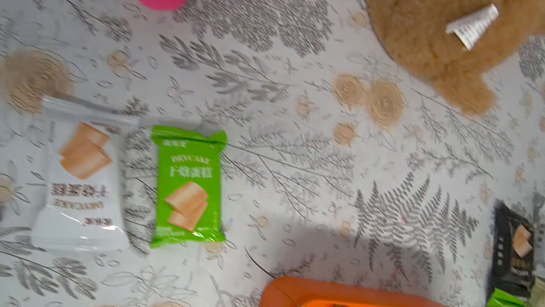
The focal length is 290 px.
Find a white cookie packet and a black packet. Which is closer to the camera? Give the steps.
White cookie packet: at (79, 223), depth: about 18.6 cm
Black packet: at (511, 272), depth: about 31.0 cm
Depths: 18.6 < 31.0
Answer: white cookie packet
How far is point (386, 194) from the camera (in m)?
0.281
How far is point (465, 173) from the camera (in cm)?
31.6
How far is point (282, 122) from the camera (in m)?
0.250
